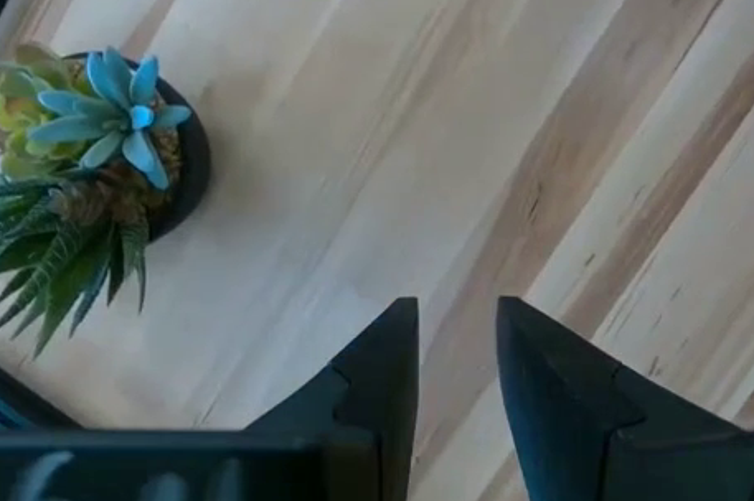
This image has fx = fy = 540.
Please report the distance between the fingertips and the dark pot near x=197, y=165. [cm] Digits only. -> 22.4
